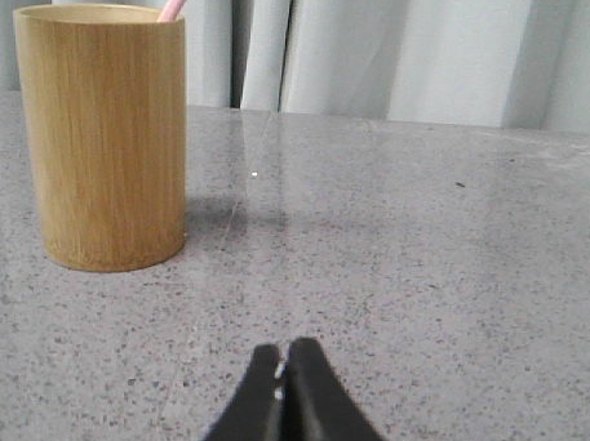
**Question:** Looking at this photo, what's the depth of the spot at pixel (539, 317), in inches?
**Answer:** 12.9 in

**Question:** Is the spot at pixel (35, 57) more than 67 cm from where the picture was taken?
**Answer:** No

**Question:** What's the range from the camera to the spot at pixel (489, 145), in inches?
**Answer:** 24.1 in

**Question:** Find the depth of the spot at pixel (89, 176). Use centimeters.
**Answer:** 31.4 cm

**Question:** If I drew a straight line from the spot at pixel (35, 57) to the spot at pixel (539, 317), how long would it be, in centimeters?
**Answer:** 27.8 cm

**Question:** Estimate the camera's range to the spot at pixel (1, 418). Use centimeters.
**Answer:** 23.7 cm

